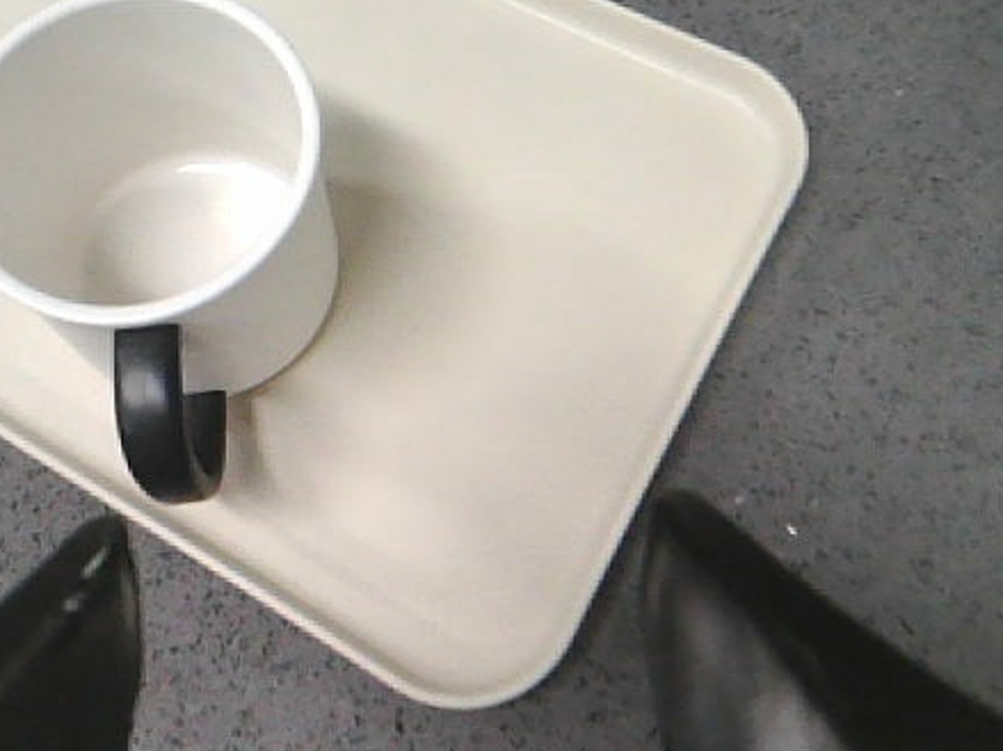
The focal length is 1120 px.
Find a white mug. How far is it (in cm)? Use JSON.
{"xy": [131, 160], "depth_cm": 36.1}
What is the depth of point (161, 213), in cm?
36.8
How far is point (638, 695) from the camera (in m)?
0.303
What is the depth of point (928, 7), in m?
0.378
